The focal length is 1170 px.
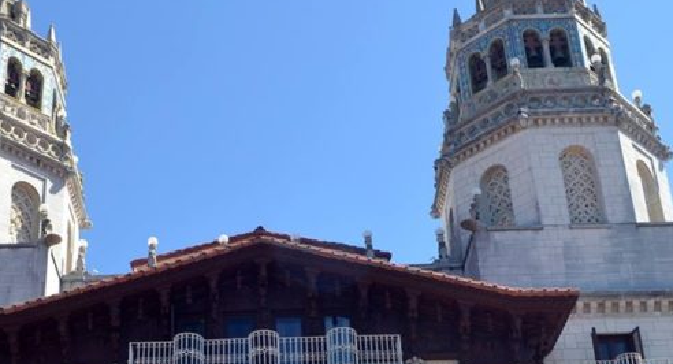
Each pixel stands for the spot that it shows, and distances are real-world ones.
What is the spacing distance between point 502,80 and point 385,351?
438 inches

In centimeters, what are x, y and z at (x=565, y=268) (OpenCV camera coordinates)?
(570, 219, 2979)

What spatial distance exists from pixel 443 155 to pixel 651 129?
5789 millimetres

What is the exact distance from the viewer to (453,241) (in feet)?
112

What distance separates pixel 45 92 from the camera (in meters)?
34.7

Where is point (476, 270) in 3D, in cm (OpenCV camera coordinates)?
(353, 224, 2993)

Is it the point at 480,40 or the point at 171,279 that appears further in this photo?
the point at 480,40

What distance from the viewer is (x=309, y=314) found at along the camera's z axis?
26.5 metres

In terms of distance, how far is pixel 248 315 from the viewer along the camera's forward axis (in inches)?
1047

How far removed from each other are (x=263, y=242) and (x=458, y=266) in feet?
23.1

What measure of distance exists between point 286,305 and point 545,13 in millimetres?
13754

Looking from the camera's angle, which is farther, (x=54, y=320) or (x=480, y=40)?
(x=480, y=40)

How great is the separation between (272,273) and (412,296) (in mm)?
3214

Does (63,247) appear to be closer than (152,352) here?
No

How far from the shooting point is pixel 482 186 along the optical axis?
33281mm

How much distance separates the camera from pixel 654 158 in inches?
1324

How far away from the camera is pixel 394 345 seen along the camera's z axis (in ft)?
85.2

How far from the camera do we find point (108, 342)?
25885mm

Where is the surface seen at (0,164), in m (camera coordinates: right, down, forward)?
(-9.22, -0.49, 31.64)

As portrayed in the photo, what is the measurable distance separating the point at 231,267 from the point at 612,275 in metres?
9.79

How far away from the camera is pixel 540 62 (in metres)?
34.6
